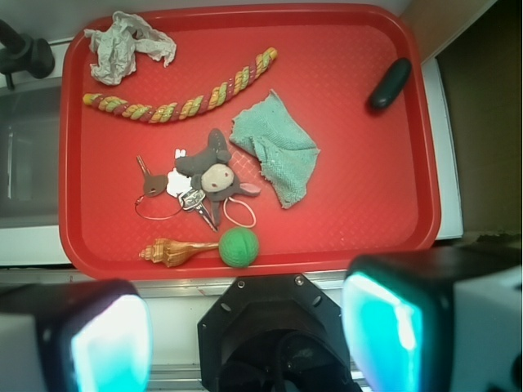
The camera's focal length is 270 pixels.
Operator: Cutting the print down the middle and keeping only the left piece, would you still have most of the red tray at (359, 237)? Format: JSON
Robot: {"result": "no"}
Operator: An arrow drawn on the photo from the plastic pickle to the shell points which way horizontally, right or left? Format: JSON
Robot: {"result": "left"}
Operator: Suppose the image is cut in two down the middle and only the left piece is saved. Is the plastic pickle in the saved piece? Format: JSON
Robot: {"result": "no"}
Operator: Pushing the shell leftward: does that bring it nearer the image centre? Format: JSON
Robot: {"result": "no"}
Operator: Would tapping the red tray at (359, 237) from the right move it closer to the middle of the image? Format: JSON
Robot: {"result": "yes"}
